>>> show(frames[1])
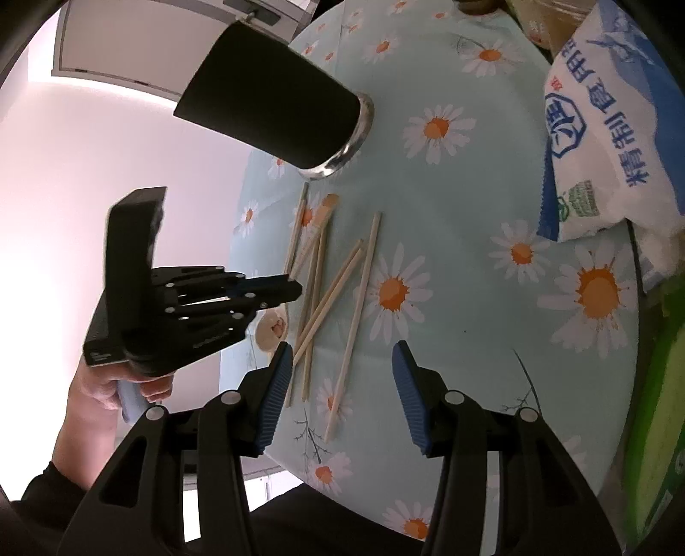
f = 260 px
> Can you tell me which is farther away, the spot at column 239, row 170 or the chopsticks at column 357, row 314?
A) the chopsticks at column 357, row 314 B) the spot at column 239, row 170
B
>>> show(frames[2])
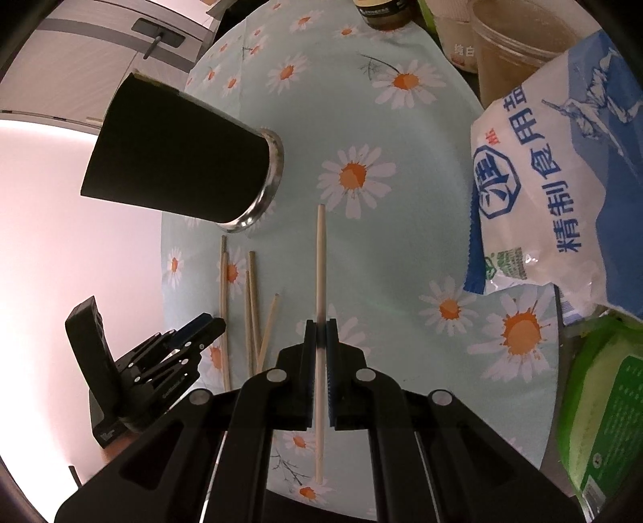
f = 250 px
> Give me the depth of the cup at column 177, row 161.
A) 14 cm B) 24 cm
A
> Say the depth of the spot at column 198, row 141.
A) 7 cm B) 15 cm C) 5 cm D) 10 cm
B
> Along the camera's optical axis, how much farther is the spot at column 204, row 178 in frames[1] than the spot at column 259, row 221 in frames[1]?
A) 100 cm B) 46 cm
A
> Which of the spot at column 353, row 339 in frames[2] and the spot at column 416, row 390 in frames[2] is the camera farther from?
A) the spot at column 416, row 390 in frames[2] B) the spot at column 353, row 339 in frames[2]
B
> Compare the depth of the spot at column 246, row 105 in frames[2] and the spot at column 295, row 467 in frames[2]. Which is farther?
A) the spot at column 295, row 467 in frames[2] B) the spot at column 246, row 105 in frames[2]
B
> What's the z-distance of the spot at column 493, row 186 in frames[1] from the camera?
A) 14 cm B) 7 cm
A
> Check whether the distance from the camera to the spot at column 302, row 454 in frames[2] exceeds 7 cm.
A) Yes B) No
A
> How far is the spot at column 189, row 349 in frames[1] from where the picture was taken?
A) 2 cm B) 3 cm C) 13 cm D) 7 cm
C
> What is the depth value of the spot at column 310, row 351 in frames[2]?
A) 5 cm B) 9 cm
B
